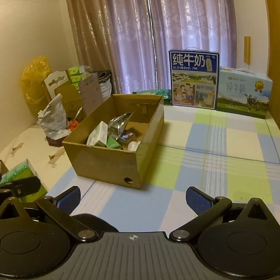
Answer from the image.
the crumpled silver foil pouch at (x=120, y=123) distance from viewpoint ... 54.3 cm.
the open cardboard box at (x=103, y=164) distance from viewpoint ... 38.7 cm.
the green tissue pack at (x=19, y=172) distance from viewpoint ... 55.2 cm.
the spot at pixel (x=89, y=50) distance from viewpoint ... 175.7 cm.
the spot at pixel (x=127, y=58) distance from viewpoint ... 165.3 cm.
the spot at pixel (x=244, y=100) distance from viewpoint ... 63.0 cm.
the spot at pixel (x=221, y=87)-the spot at pixel (x=42, y=52) closer to camera ... The spot at pixel (x=221, y=87).
